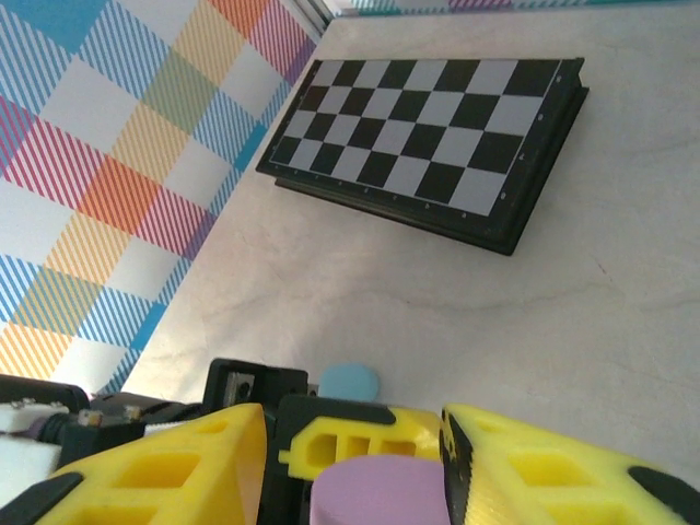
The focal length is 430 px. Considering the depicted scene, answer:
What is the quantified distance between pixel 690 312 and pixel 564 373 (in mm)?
95

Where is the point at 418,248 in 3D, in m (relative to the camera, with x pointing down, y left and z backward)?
(-0.016, -0.076, -0.447)

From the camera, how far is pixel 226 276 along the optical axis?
60.7 cm

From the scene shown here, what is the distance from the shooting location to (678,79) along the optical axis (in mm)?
363

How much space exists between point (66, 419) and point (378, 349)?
341 mm

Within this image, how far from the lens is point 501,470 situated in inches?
2.47

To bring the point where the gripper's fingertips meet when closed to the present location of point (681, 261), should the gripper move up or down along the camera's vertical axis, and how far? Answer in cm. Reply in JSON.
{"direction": "up", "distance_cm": 3.7}

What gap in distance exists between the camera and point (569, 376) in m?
0.331

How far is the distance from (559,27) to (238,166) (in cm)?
50.4

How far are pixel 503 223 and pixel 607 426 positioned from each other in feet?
0.555

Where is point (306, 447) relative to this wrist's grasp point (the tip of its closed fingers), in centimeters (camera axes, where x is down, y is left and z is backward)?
(2.4, 1.4, -4.5)

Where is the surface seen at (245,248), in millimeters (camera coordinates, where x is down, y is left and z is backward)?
(-21, 139, -604)

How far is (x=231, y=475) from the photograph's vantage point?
69mm

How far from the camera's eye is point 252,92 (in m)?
0.706

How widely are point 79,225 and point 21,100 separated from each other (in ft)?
0.547

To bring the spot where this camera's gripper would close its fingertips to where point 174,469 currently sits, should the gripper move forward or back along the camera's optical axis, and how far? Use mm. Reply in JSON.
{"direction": "back", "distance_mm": 22}

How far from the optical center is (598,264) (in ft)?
1.138

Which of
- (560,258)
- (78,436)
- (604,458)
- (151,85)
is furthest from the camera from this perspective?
(151,85)

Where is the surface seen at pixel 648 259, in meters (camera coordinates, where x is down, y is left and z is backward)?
(-0.003, -0.234, -0.328)

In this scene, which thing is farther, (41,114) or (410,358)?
(41,114)

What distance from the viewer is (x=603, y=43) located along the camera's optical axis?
1.360 feet

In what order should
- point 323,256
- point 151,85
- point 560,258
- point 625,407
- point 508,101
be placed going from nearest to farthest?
point 625,407 → point 560,258 → point 508,101 → point 323,256 → point 151,85

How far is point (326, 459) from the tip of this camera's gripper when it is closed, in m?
0.054

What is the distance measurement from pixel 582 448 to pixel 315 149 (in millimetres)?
498

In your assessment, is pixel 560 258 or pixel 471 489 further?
pixel 560 258

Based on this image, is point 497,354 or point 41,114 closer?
point 497,354

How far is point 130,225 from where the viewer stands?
64.1 cm
